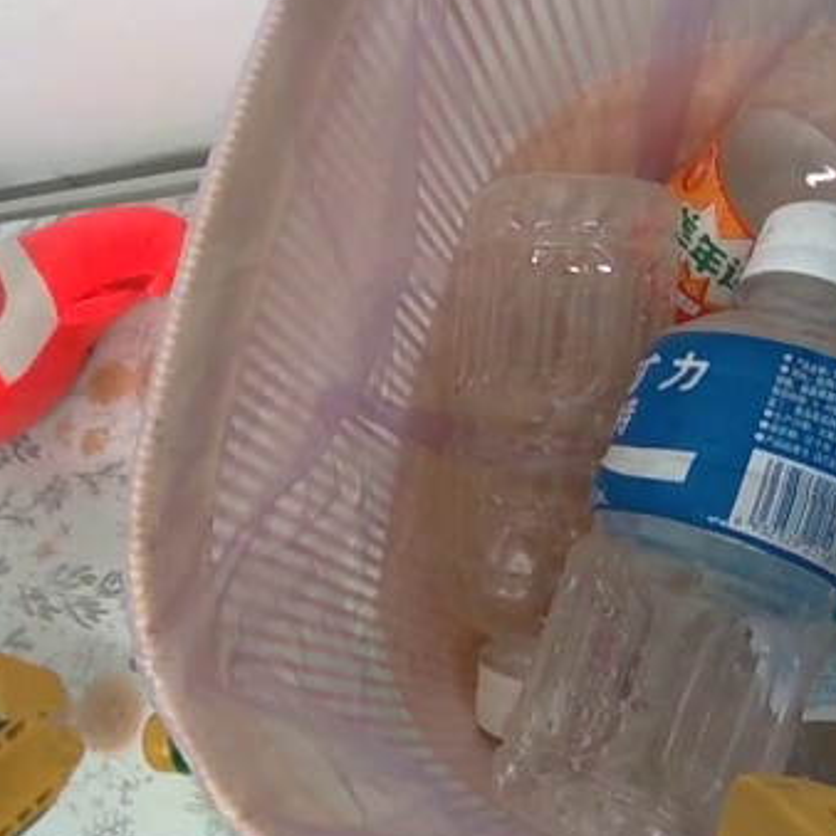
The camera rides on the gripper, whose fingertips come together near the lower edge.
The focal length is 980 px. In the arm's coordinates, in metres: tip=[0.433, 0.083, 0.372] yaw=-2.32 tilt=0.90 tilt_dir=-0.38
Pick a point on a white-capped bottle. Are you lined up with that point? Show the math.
White-capped bottle: pixel (728, 476)
Going straight down, the gripper lands at: (578, 833)
Gap right in the image ≈ 0.040 m
Gap up in the image ≈ 0.071 m
Image right, in the arm's axes = (cos(yaw), sin(yaw)) = (cos(-2.32), sin(-2.32)) = (-0.681, -0.732)
Image up, in the arm's axes = (-sin(yaw), cos(yaw)) = (0.732, -0.681)
Move = gap right × image right + gap up × image up = 0.040 × (-0.681, -0.732) + 0.071 × (0.732, -0.681) = (0.025, -0.078) m
Goal = tip + move = (0.433, 0.083) + (0.025, -0.078) = (0.458, 0.005) m
Distance to move = √(0.025² + (-0.078)²) = 0.082 m
Lined up (within 0.02 m)? 0.082 ≥ 0.02, so no
